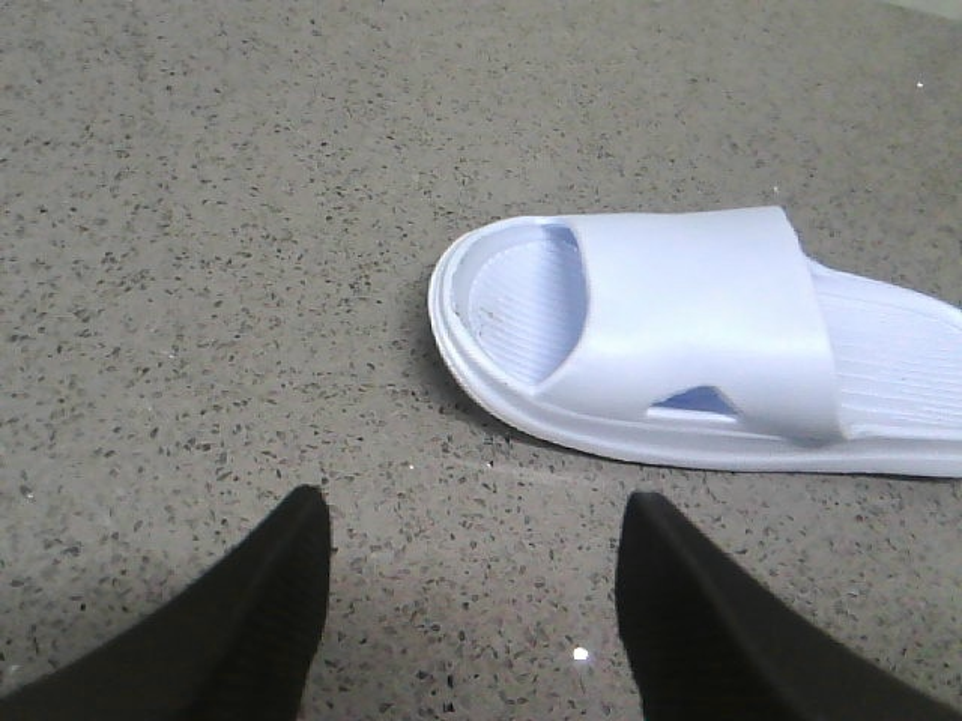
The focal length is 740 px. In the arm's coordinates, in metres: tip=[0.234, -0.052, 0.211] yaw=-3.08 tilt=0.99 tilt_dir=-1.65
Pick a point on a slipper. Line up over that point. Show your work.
Slipper: at (683, 338)
Going straight down, the gripper lands at: (381, 672)
Offset right in the picture: about 0.079 m
Offset up in the picture: about 0.091 m
Picture right, in the arm's axes = (cos(yaw), sin(yaw)) = (cos(-3.08), sin(-3.08)) = (-0.998, -0.062)
Picture up, in the arm's axes = (-sin(yaw), cos(yaw)) = (0.062, -0.998)
Move = offset right * picture right + offset up * picture up = 0.079 * (-0.998, -0.062) + 0.091 * (0.062, -0.998) = (-0.073, -0.096) m
Goal = tip + move = (0.234, -0.052) + (-0.073, -0.096) = (0.161, -0.148) m
Distance to move = sqrt((-0.073)^2 + (-0.096)^2) = 0.121 m
Lined up before moving (within 0.02 m)? 0.121 >= 0.02, so no
